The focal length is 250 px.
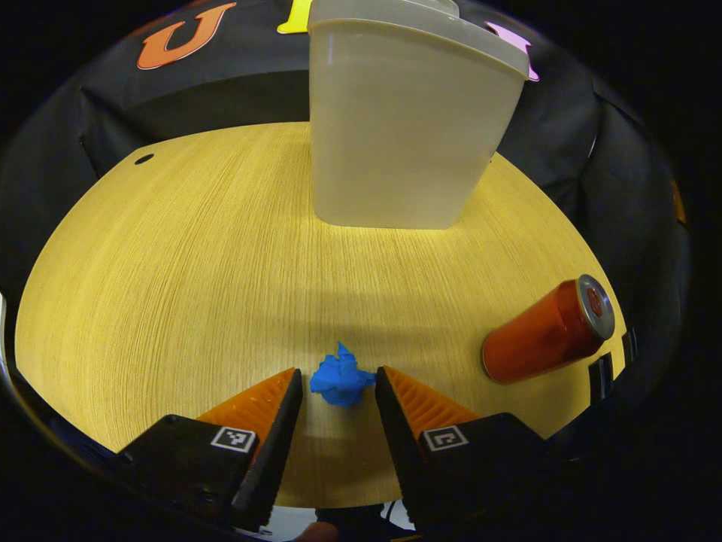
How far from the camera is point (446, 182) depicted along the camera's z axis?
189mm

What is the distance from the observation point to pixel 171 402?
0.106m

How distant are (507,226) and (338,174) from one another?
25.2 cm

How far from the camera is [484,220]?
28.7 centimetres

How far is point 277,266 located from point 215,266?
0.057 m

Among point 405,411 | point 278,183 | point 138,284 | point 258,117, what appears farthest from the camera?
point 258,117

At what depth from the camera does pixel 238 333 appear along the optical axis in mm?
153

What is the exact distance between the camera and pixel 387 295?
0.628 ft

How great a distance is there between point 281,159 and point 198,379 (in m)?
0.331

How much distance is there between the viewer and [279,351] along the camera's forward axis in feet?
0.494

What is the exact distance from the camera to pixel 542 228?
1.026 feet

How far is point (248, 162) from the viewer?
11.68 inches

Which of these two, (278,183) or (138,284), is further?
(278,183)

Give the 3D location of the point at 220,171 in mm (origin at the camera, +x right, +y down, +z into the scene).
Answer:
(-198, -166, 276)

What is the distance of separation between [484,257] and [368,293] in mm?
145

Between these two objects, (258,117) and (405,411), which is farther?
(258,117)

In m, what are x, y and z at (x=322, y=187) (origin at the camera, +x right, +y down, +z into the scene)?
(-0.032, -0.083, 0.194)

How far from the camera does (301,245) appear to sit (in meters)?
0.210

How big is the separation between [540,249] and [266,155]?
1.437 feet

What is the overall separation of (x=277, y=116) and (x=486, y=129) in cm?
51.6

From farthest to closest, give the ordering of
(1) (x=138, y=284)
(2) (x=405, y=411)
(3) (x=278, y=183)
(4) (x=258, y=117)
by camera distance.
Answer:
(4) (x=258, y=117), (3) (x=278, y=183), (1) (x=138, y=284), (2) (x=405, y=411)

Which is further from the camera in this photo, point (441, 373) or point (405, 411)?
point (441, 373)

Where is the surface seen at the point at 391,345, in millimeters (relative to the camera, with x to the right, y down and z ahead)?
(23, 62, 166)
